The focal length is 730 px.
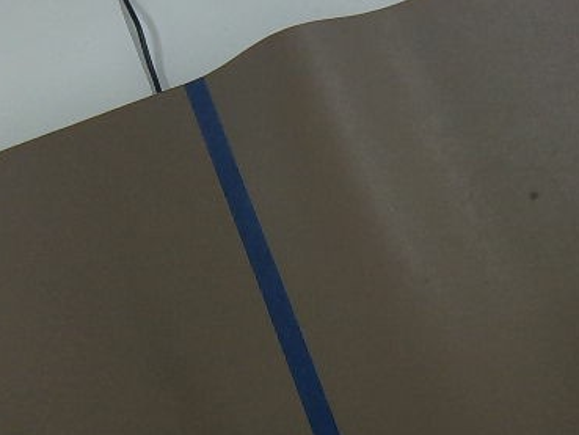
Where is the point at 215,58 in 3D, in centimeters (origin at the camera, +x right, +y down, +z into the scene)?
(-4.7, -10.2, 48.7)

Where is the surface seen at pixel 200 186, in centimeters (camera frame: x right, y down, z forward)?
(-4.0, -1.4, 33.7)

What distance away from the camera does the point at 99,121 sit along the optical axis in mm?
358

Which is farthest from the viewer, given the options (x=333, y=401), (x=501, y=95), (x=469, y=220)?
(x=501, y=95)

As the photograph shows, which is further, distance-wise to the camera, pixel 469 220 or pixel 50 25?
pixel 50 25

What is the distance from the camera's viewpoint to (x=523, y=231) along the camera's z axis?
307mm

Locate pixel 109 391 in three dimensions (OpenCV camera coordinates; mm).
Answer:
(-75, 72, 308)

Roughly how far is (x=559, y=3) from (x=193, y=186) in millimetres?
194

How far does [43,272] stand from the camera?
0.333 meters

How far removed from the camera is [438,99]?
0.337m

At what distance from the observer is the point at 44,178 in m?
0.350

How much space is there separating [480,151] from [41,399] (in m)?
0.217

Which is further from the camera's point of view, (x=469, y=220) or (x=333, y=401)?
(x=469, y=220)

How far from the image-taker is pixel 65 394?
310 millimetres

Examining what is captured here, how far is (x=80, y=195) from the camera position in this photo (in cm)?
34.4

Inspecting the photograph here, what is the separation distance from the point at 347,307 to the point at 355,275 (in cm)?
1.4

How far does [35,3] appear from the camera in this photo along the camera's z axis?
52.4 centimetres

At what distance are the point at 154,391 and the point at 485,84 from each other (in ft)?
0.660

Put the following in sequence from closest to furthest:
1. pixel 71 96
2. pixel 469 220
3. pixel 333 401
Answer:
1. pixel 333 401
2. pixel 469 220
3. pixel 71 96

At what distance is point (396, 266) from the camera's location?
0.309 meters

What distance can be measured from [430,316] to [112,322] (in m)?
0.136

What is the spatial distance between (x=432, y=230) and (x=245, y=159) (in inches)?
3.59
